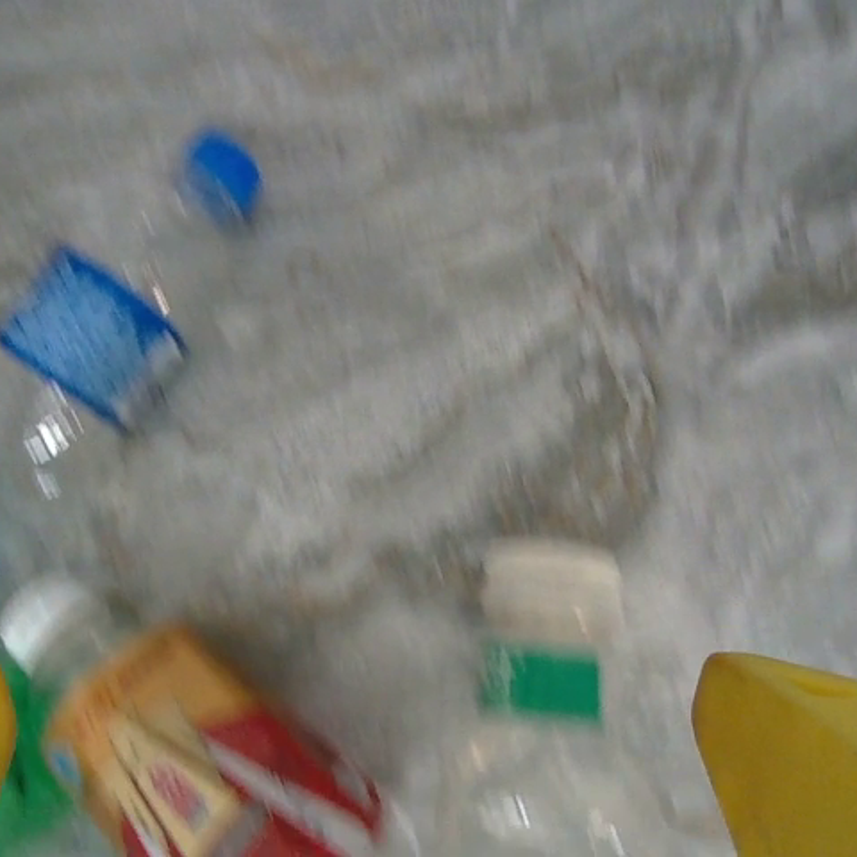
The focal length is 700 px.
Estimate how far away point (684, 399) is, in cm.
24.1
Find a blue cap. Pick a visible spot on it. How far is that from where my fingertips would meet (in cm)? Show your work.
Where the fingertips would meet: at (354, 693), depth: about 9.3 cm
Blue cap: at (220, 170), depth: about 25.8 cm
Ahead = object depth - fingertip depth = 25.8 - 9.3 = 16.5 cm
Right of the fingertips: about -4.8 cm
Down from the fingertips: about -13.1 cm
Total distance = sqrt(ahead^2 + right^2 + down^2) = sqrt(16.5^2 + (-4.8)^2 + (-13.1)^2) = 21.6 cm
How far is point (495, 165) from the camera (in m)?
0.277
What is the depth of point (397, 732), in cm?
23.1
